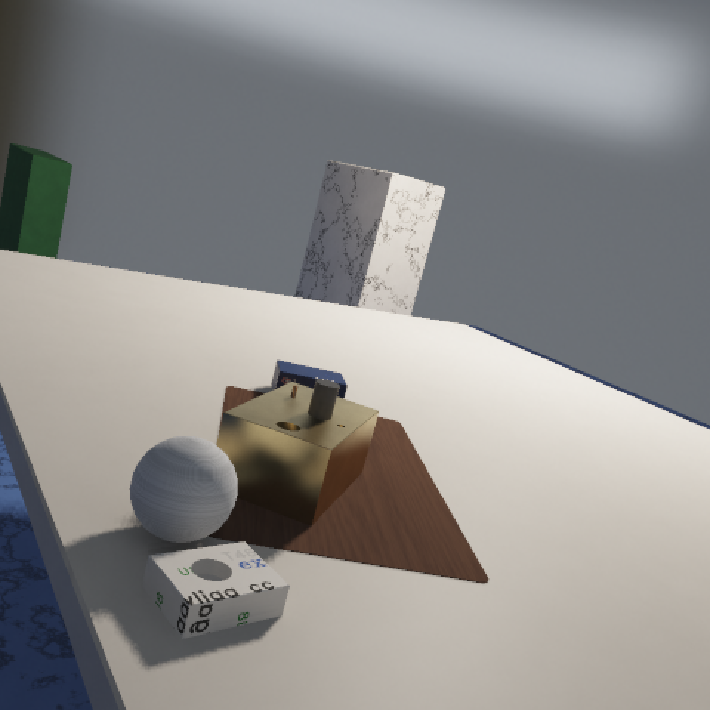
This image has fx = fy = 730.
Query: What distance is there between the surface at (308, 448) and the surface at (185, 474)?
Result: 4.5 inches
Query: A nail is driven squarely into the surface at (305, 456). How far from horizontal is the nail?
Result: 0 degrees
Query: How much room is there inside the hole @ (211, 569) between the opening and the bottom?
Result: 0.4 inches
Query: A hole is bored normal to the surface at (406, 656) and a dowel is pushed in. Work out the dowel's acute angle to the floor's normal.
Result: 0 degrees
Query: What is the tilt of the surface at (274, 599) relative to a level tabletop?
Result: 90 degrees
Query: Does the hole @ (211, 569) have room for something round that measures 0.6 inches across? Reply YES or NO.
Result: YES
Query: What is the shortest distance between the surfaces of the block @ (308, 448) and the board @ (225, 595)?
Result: 3.6 inches
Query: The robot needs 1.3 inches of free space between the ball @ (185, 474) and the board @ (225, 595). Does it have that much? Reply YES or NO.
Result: NO
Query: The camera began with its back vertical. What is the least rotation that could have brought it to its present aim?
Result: 12 degrees
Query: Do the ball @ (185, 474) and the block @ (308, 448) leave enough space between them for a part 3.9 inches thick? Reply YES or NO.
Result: NO
